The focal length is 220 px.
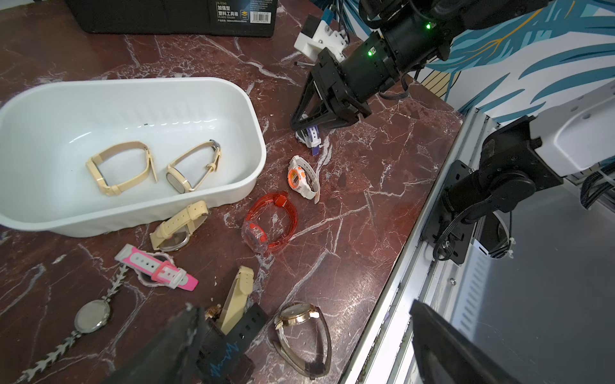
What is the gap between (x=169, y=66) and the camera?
0.372m

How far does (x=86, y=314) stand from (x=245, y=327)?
15.9cm

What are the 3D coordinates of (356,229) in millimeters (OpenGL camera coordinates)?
(75, -54, -323)

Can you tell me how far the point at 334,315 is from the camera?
265mm

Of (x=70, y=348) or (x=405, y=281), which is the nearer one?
(x=70, y=348)

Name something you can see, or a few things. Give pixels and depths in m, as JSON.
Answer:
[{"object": "silver watch", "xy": [91, 315], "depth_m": 0.207}, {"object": "storage box", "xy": [100, 116], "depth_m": 0.279}, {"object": "purple-and-white watch", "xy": [311, 138], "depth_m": 0.350}, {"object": "red translucent watch", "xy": [273, 220], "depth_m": 0.299}, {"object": "brown-strapped gold watch", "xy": [303, 332], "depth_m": 0.250}, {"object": "beige watch", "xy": [179, 228], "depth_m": 0.233}]

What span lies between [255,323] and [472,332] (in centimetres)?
29.8

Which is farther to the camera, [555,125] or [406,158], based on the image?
[406,158]

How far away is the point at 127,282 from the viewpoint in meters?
0.230

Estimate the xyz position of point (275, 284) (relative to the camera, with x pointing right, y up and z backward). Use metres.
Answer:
(-0.039, -0.107, -0.264)

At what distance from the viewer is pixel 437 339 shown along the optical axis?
77mm

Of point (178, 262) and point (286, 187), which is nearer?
point (178, 262)

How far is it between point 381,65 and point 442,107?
1.202 ft

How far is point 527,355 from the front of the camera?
29.7cm

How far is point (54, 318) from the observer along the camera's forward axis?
20.4 cm

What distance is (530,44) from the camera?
429 millimetres

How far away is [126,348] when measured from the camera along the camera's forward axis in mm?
207
